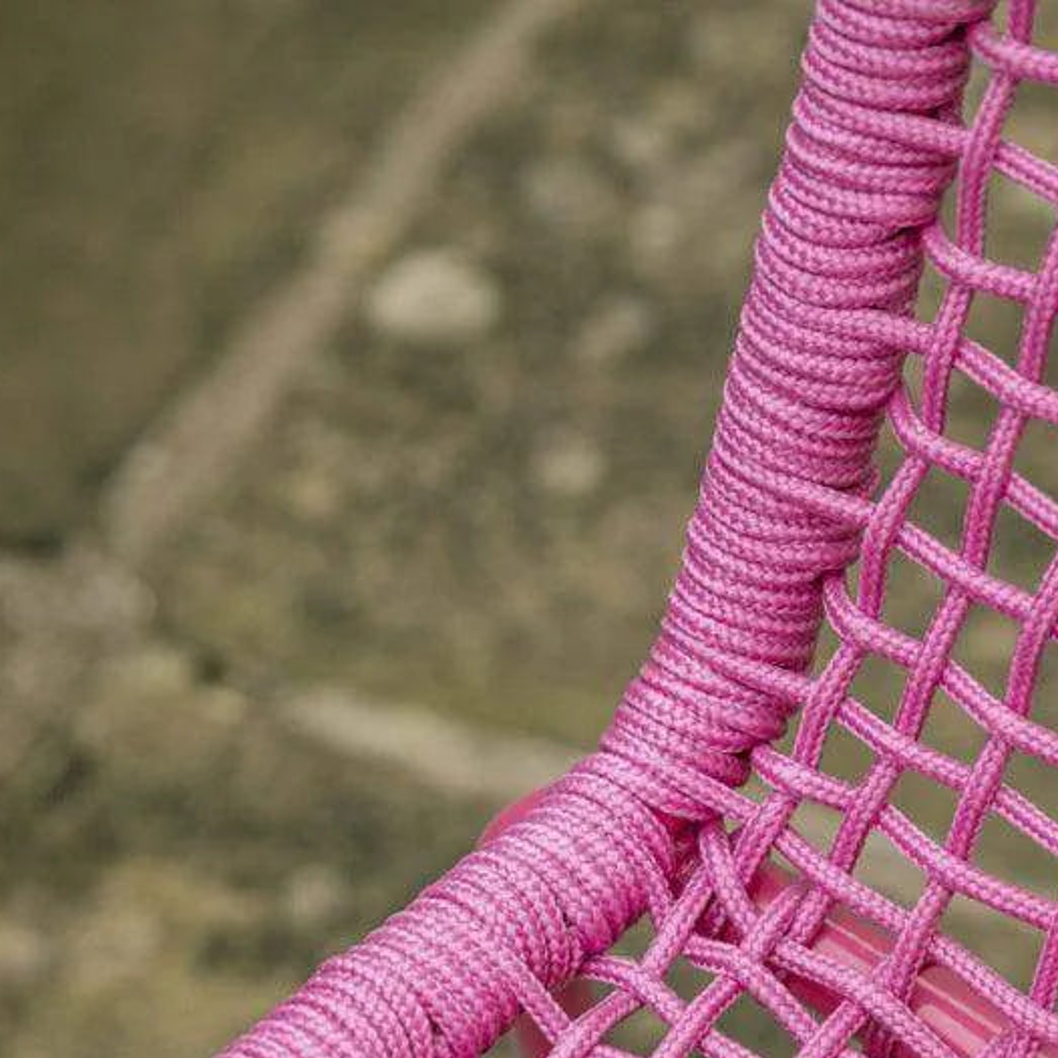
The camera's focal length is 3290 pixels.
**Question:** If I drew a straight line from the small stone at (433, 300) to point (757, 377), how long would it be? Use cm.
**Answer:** 42.3 centimetres.

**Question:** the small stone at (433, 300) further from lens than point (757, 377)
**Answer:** Yes.

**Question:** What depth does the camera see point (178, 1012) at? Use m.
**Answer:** 0.900 metres.

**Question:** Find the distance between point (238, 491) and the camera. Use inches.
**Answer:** 39.1 inches.

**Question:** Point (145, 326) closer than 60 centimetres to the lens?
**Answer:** No.

